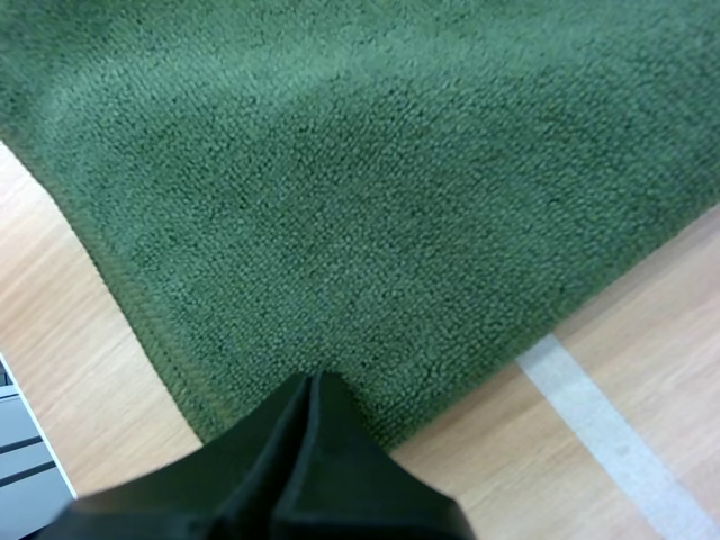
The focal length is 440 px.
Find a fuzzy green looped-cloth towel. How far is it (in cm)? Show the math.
Location: (374, 191)
Endpoints: (71, 223), (686, 223)
Size in pixels = 686 - 71 = 615 px
Real size ≈ 17.1 cm
Depth = focal length * real size / size in pixels = 440 * 17.1 / 615 = 12.2 cm
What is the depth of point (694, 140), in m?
0.095
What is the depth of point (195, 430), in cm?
12.2
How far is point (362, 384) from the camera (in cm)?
11.0
